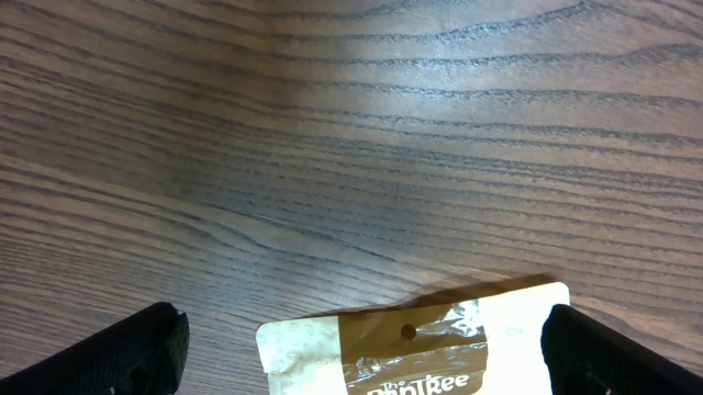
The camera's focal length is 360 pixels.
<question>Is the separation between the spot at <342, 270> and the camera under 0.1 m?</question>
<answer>No</answer>
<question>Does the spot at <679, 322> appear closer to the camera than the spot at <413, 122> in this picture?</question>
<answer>No</answer>
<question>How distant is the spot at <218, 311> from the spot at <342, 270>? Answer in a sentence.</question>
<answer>It comes to 0.066 m.</answer>
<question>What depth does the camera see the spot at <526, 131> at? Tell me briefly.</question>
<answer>About 0.150 m.</answer>
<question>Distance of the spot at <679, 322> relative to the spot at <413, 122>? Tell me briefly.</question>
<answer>Estimated: 0.185 m.</answer>
